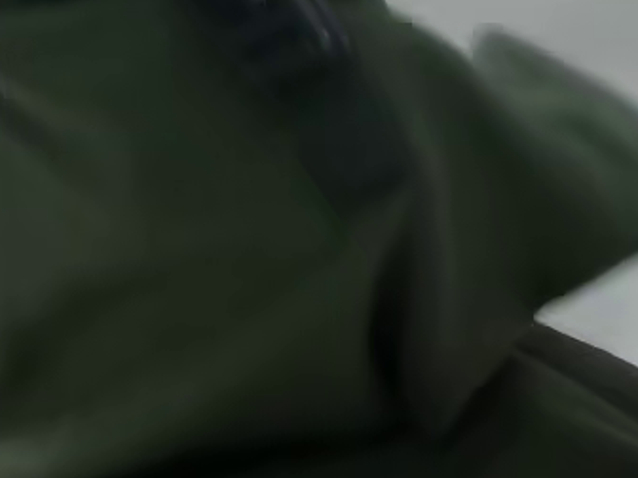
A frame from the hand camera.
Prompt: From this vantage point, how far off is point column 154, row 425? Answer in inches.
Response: About 14.9in.

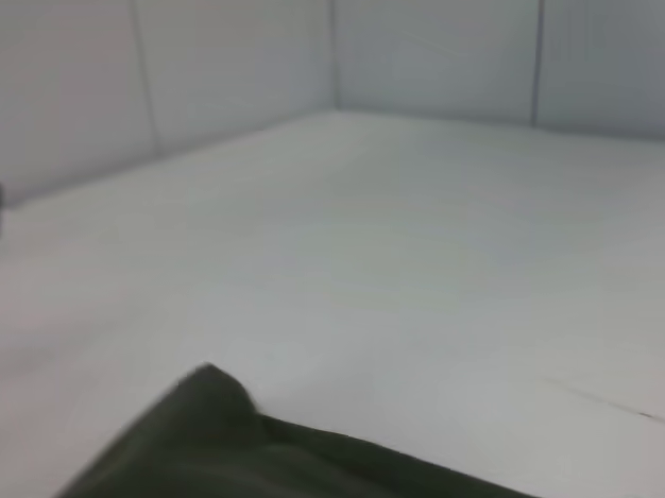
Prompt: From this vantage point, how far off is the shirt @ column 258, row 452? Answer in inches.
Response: About 13.0in.

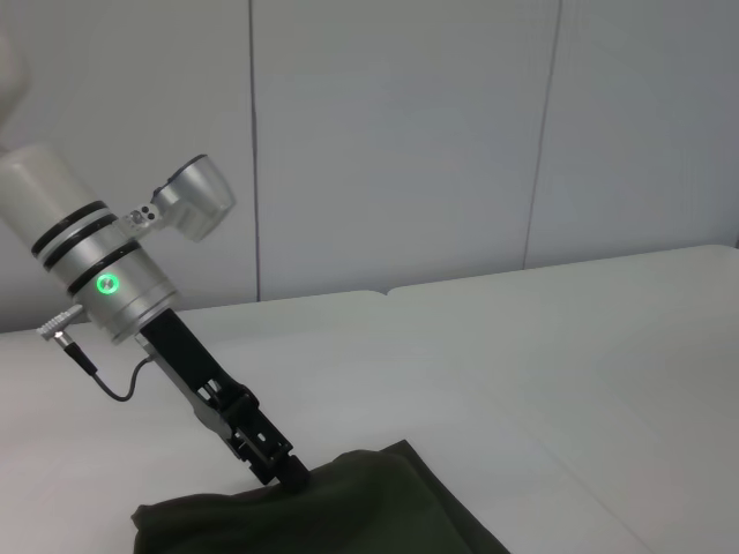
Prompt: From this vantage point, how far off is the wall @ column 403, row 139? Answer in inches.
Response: About 33.1in.

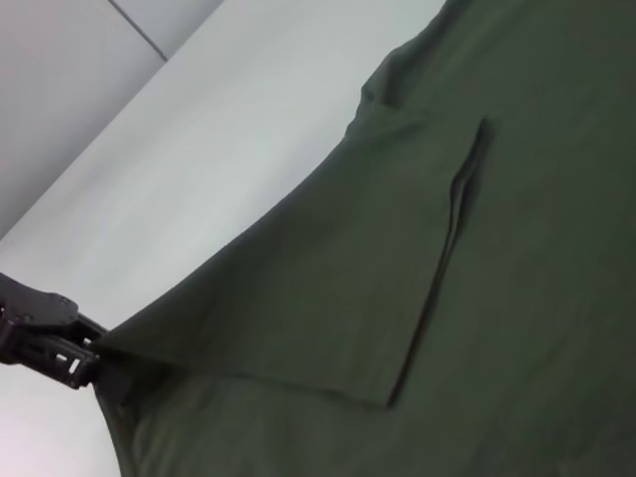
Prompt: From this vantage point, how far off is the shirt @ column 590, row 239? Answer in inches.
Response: About 14.4in.

